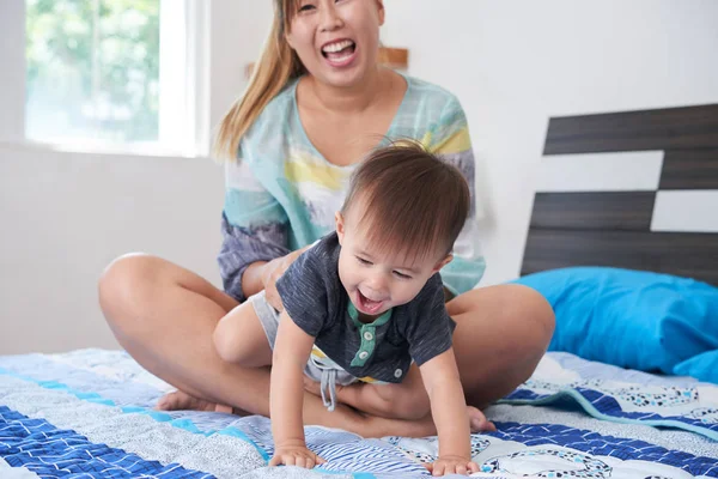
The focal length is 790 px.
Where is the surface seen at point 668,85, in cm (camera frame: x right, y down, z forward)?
(88, -44, 225)

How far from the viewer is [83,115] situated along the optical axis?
116 inches

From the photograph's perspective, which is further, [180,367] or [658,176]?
[658,176]

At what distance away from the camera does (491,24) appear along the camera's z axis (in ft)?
9.14

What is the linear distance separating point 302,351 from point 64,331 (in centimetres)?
194

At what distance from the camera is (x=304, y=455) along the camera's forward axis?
0.95m

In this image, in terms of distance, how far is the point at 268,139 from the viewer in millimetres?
1484

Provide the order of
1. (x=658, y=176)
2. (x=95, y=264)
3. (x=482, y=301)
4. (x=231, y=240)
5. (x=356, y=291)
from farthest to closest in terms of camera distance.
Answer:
(x=95, y=264) → (x=658, y=176) → (x=231, y=240) → (x=482, y=301) → (x=356, y=291)

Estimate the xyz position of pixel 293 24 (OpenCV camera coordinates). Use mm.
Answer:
(-119, -393, 1449)

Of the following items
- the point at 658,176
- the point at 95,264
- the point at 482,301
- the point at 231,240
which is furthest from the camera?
the point at 95,264

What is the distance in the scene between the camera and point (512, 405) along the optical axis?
1382mm

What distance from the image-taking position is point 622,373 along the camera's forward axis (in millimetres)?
1694

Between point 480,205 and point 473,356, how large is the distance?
5.34 ft

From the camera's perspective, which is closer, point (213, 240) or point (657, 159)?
point (657, 159)

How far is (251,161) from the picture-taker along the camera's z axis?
4.86 ft

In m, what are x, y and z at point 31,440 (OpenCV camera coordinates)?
(-0.43, 0.26, 1.04)

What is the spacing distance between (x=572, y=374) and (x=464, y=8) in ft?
5.42

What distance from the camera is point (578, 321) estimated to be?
6.17ft

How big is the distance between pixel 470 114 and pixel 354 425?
187 centimetres

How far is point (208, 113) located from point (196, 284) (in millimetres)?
1892

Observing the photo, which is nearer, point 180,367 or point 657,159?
point 180,367

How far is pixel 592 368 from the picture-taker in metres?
1.73

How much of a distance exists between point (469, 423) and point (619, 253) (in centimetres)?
135
